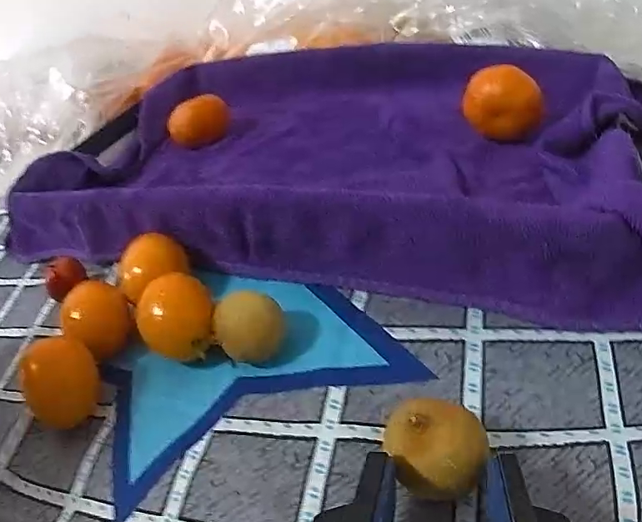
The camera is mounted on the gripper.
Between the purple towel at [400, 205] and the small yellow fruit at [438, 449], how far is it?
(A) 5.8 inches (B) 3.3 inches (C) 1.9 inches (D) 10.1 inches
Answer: B
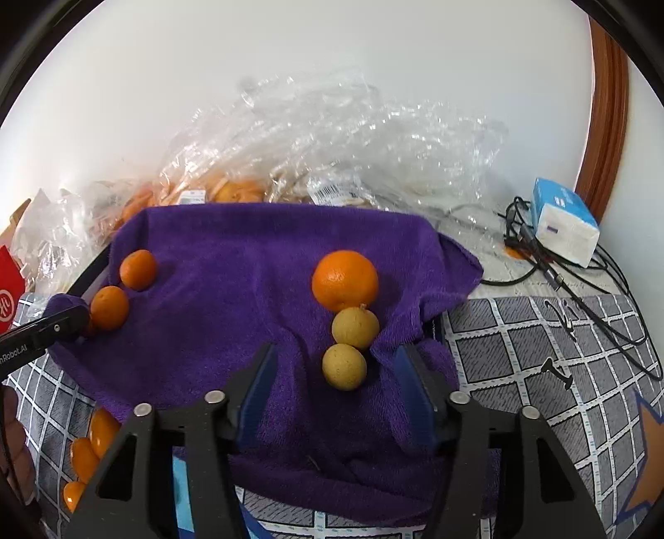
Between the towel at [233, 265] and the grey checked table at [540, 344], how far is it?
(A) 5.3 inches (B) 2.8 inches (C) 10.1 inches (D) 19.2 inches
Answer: C
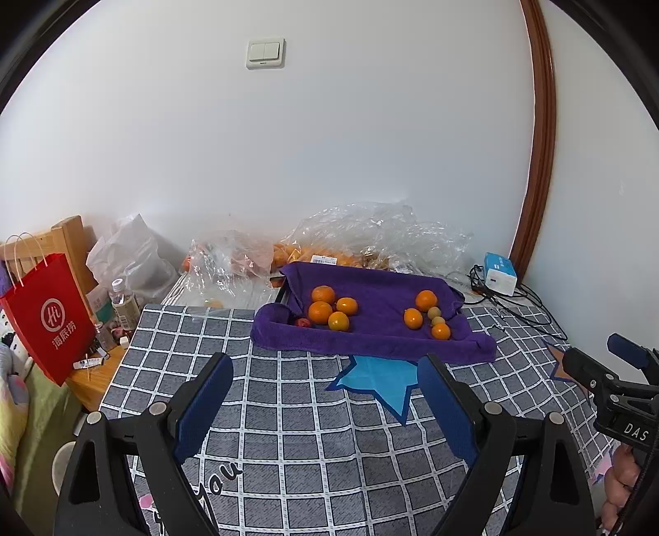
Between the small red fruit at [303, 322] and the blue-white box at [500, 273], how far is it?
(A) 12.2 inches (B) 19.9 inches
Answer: B
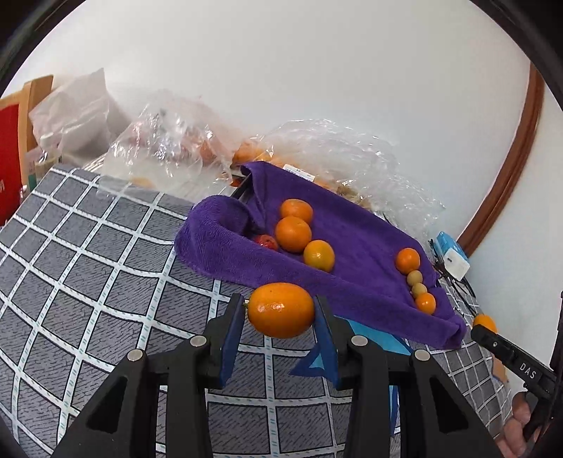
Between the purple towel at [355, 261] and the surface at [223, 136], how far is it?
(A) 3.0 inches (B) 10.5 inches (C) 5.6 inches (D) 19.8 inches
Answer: B
